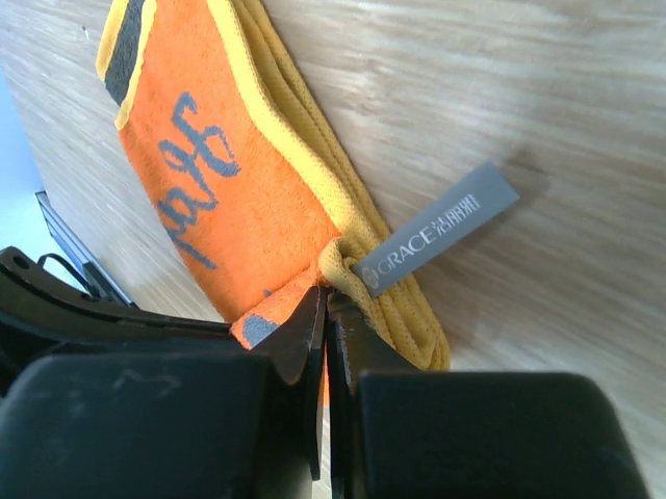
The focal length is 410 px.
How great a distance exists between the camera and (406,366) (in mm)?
83

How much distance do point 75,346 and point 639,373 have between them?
200 mm

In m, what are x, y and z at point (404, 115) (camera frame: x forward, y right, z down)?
(0.117, 0.020, -0.038)

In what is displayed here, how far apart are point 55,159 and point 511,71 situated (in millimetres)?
513

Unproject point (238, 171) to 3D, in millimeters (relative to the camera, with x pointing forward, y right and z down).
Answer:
(169, -40, -32)

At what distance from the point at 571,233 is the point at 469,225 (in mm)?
23

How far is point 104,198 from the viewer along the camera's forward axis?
37.3cm

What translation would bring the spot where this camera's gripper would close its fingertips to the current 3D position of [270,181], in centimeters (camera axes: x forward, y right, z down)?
(0.8, -2.2, -4.4)

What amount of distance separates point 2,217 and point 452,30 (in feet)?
2.467

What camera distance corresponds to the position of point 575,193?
92 millimetres

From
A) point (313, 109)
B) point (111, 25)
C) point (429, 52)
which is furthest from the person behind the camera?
point (111, 25)

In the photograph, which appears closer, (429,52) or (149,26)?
(429,52)

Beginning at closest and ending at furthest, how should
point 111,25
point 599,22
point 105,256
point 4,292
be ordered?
point 599,22 → point 4,292 → point 111,25 → point 105,256

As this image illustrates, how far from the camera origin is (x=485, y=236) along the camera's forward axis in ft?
0.367

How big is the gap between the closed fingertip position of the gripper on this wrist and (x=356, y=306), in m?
0.026

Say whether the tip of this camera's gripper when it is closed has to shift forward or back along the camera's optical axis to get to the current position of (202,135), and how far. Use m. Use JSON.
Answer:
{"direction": "forward", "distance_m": 0.028}

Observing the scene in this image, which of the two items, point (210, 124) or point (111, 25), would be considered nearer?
point (210, 124)

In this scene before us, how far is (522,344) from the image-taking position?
4.55 inches

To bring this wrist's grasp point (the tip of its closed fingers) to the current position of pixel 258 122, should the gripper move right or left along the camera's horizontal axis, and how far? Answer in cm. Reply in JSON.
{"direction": "left", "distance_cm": 2.4}

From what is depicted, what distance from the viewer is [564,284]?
101 millimetres

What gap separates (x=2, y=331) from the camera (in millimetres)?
157

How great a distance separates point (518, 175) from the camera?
0.099 m

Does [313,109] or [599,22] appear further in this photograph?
[313,109]

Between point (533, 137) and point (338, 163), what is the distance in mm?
63

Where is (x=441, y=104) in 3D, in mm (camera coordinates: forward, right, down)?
(107, 28, -38)

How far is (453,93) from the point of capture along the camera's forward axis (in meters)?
0.104

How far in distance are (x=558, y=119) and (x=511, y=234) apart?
30mm
